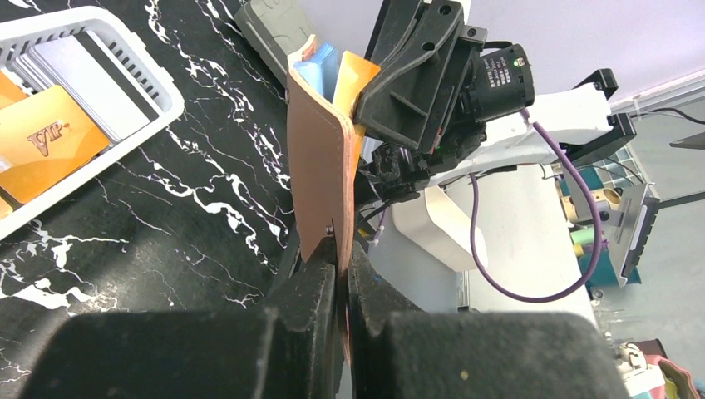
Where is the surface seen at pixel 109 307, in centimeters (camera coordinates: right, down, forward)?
(-18.4, 8.2, 27.7)

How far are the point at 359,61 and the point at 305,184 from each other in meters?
0.099

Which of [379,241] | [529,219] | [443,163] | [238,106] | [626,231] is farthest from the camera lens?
[529,219]

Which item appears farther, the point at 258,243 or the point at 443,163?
the point at 258,243

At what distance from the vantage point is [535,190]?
2708 mm

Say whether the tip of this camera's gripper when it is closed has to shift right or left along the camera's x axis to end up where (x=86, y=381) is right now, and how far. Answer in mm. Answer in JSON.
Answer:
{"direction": "left", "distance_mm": 19}

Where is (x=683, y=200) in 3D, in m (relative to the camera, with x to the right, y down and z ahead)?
(2.201, -0.015, 2.313)

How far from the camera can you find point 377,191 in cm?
54.6

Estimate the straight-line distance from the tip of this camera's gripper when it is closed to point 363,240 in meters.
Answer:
0.463

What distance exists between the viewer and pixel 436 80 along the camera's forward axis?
24.7 centimetres

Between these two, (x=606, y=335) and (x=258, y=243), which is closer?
(x=258, y=243)

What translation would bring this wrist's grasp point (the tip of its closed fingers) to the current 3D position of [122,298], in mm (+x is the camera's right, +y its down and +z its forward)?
(-178, 59, 138)

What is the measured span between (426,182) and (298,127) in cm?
41.1

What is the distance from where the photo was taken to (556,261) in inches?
93.28

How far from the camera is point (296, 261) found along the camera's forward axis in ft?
1.524

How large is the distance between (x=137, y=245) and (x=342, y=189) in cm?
27.5

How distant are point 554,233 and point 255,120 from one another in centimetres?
255.4

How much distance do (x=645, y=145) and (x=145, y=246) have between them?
3353mm

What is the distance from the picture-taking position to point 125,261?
0.296 metres

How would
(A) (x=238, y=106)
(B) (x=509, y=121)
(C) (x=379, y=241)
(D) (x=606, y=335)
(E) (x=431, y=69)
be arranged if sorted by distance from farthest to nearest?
(D) (x=606, y=335)
(C) (x=379, y=241)
(A) (x=238, y=106)
(B) (x=509, y=121)
(E) (x=431, y=69)

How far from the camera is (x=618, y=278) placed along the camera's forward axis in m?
0.640

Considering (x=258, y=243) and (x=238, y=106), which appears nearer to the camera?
(x=258, y=243)

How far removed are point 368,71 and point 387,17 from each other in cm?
7.5

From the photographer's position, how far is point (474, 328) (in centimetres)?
3.2

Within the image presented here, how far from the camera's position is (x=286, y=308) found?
77mm

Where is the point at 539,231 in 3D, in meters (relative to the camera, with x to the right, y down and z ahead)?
(1.367, 0.202, 2.529)

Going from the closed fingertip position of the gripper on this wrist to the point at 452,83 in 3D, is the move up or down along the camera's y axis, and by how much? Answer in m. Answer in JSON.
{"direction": "up", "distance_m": 0.105}
